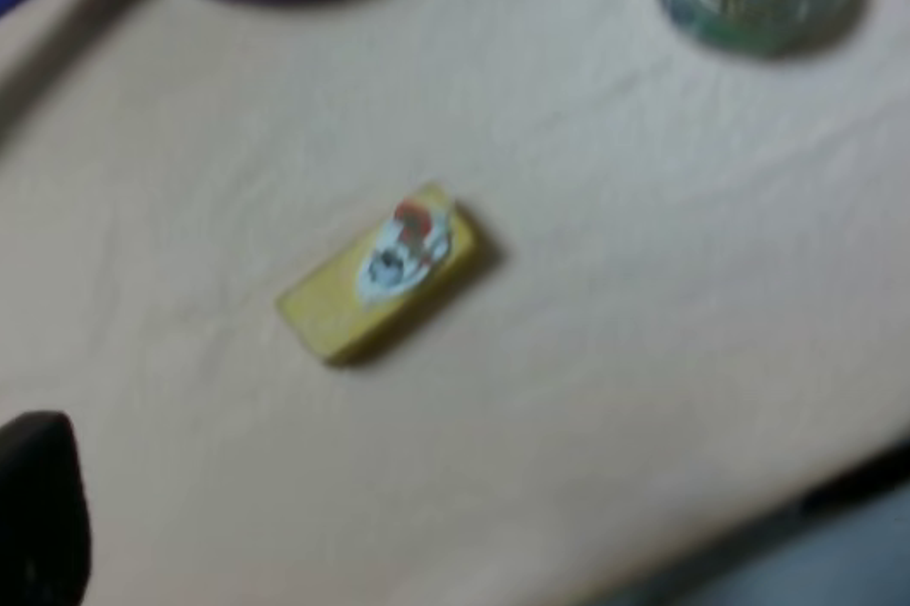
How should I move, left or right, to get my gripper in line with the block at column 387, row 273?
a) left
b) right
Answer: a
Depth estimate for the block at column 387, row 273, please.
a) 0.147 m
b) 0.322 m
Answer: b
